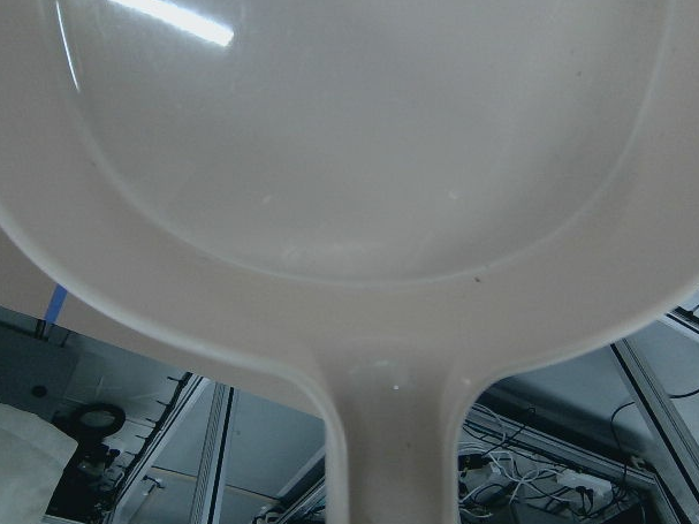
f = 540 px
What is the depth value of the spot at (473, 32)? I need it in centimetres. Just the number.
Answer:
18.4
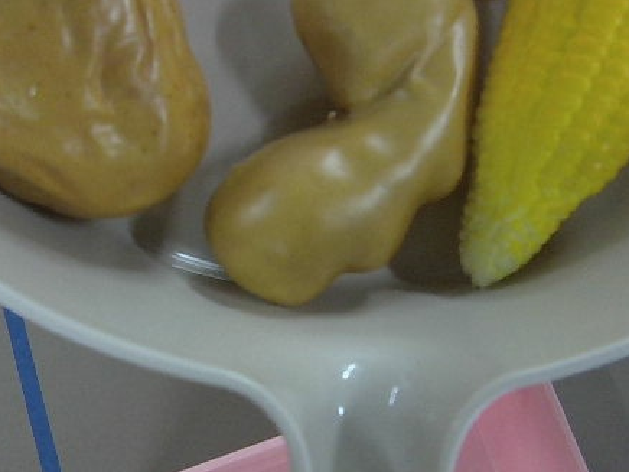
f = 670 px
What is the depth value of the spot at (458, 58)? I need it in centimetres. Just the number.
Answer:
15.1
